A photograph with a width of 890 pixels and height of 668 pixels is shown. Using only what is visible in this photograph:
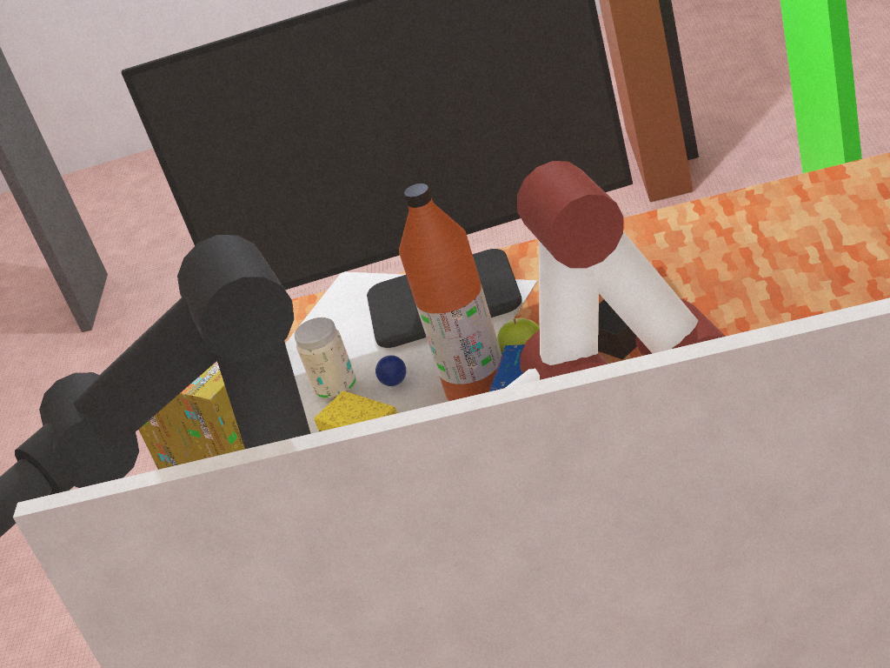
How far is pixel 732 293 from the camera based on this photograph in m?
1.924

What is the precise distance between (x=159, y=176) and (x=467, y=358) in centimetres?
317.2

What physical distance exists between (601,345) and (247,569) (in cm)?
72.5

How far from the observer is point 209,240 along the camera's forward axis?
4.342ft

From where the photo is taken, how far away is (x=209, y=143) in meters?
1.898

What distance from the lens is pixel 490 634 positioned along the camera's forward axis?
4.494 feet

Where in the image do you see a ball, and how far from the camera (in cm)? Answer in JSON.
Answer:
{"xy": [390, 370], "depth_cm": 192.2}

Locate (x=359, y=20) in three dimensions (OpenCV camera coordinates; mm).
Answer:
(-111, -407, 1835)

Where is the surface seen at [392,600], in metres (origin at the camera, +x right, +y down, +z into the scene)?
(-0.050, 0.252, 1.338)

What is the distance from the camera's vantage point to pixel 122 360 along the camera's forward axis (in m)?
1.380

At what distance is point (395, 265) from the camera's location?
12.863 ft

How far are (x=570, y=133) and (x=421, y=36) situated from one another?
0.258 metres

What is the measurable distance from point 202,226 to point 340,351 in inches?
10.31

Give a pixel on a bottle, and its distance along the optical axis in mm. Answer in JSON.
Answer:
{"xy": [448, 297], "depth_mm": 1766}

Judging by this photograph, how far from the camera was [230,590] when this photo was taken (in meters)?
1.321

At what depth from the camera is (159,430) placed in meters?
1.750

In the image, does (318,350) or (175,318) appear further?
(318,350)

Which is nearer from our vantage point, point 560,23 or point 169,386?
point 169,386

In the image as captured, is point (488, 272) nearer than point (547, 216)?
No
